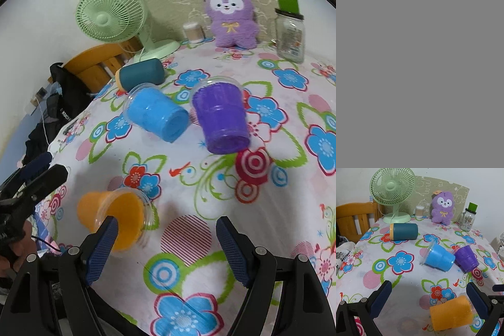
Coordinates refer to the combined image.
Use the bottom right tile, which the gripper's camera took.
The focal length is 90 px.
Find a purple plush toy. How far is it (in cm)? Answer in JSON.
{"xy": [443, 207], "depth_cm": 46.7}
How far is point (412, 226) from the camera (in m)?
0.331
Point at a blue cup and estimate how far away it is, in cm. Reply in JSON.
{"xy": [437, 258], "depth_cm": 23.2}
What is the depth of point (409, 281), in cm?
22.5
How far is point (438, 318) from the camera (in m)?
0.131
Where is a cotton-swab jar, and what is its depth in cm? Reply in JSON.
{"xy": [419, 211], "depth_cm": 52.4}
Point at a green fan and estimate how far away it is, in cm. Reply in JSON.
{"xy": [392, 190], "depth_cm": 28.6}
